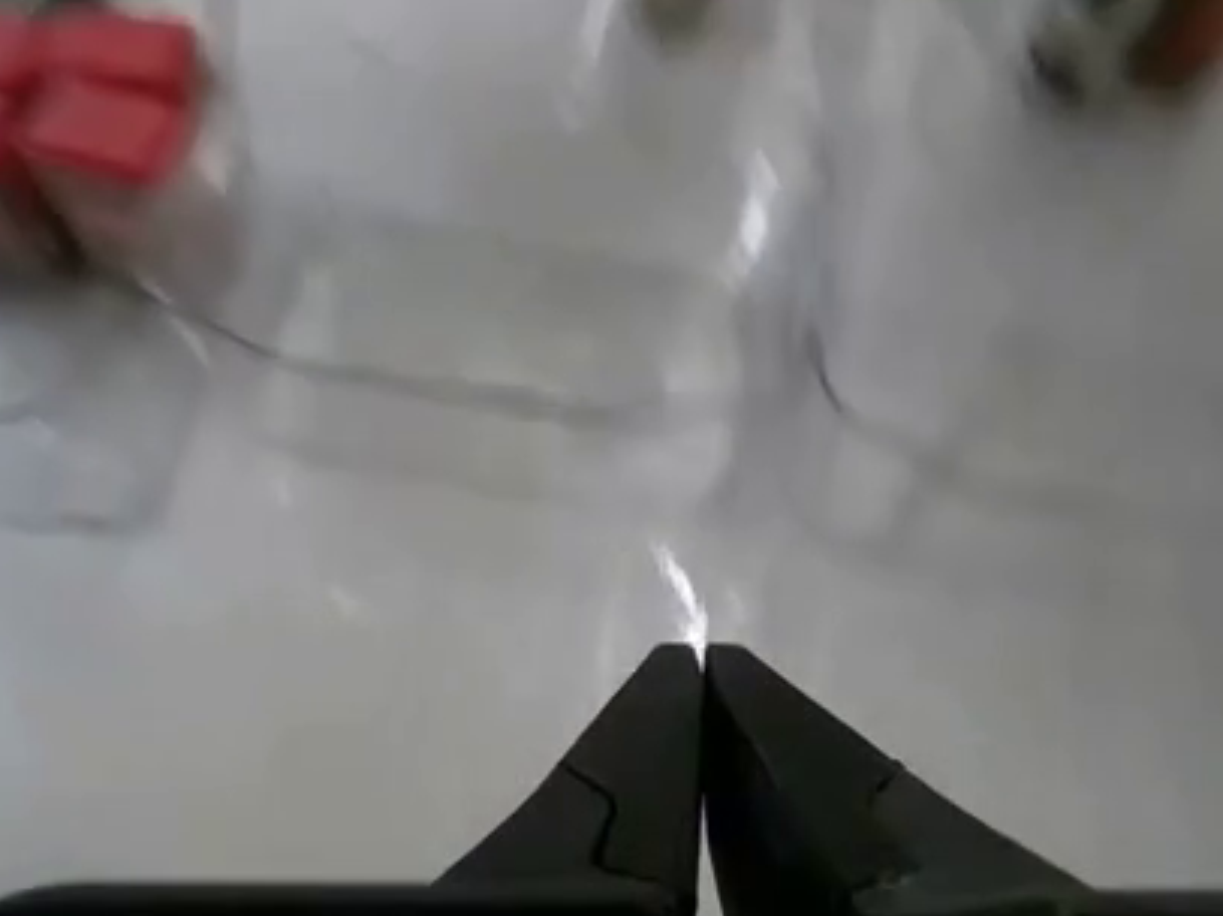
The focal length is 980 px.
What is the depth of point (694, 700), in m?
0.088
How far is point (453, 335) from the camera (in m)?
0.481
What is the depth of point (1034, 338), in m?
0.500
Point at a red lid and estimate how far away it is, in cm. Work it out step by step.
Pixel: (118, 49)
Opposite edges: (39, 42), (198, 61)
Size in the image = √((198 - 39)² + (61 - 42)²) = 160 px
True size ≈ 7.1 cm
Depth = focal length × true size / size in the image = 980 × 7.1 / 160 = 43.5 cm
